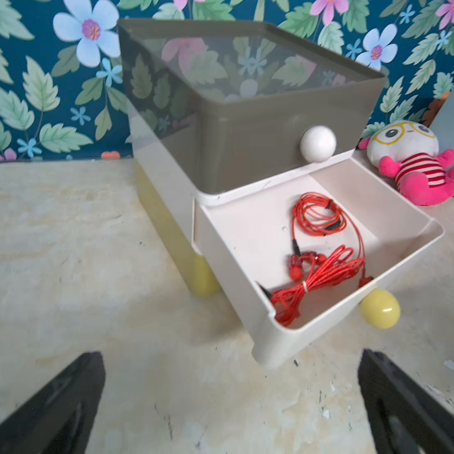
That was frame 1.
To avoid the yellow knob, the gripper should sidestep left.
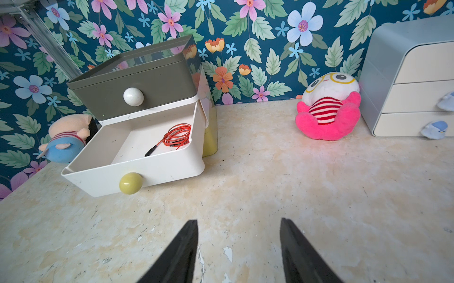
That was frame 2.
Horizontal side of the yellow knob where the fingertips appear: right
